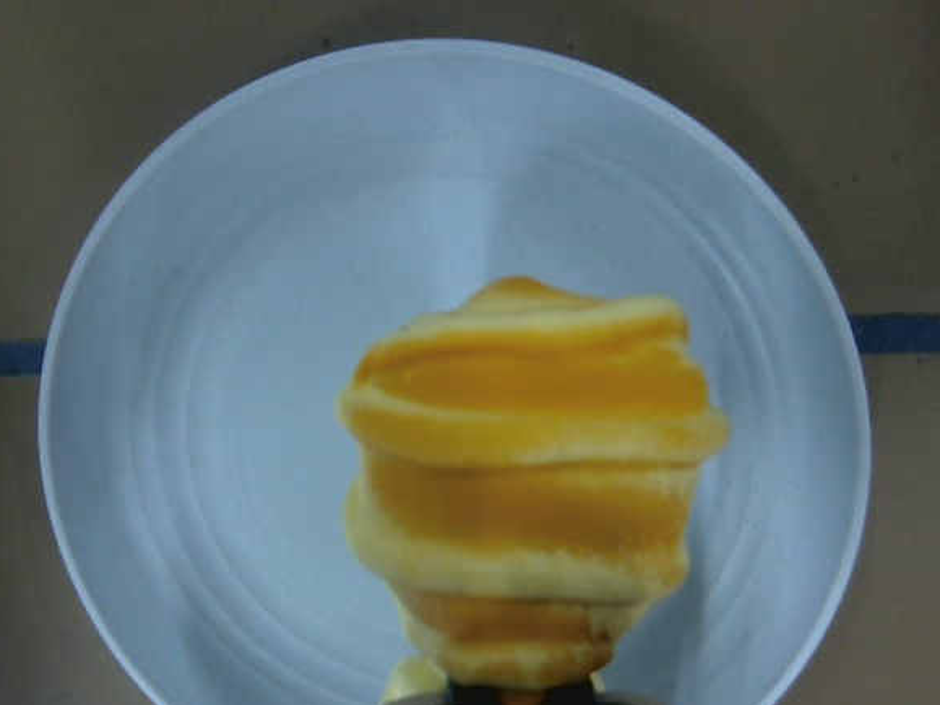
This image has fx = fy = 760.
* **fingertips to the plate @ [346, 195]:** 0.115 m
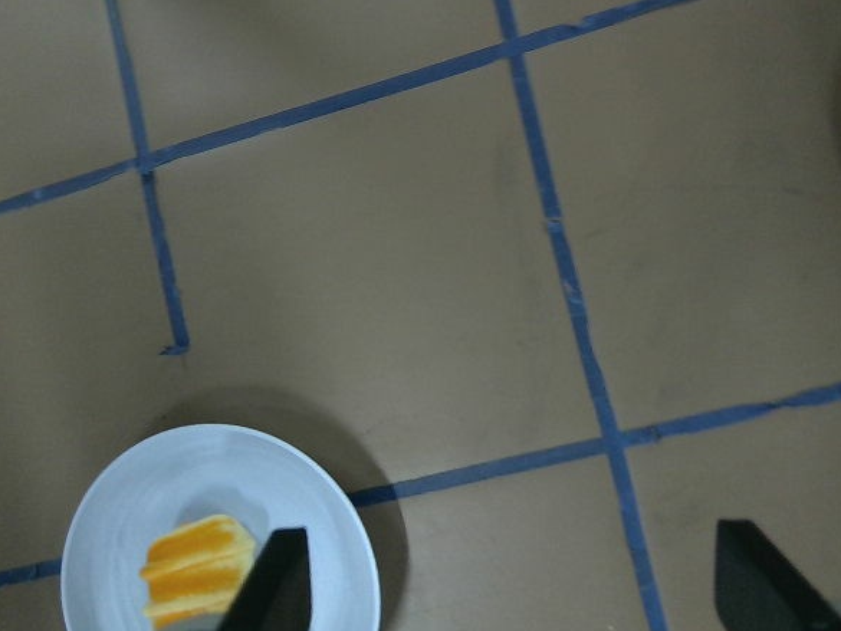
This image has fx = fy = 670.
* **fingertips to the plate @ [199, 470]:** 0.312 m
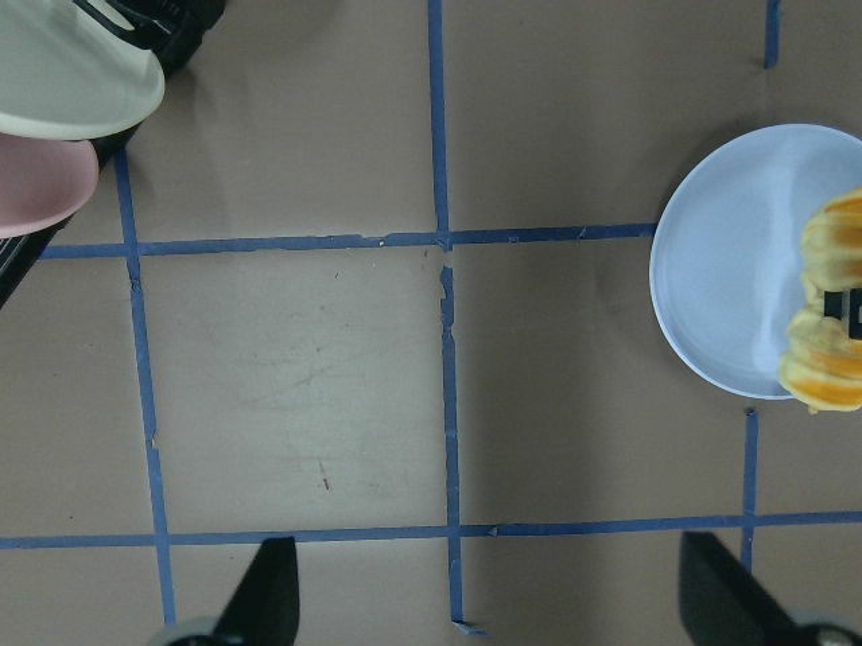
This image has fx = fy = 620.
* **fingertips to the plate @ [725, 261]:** 0.393 m
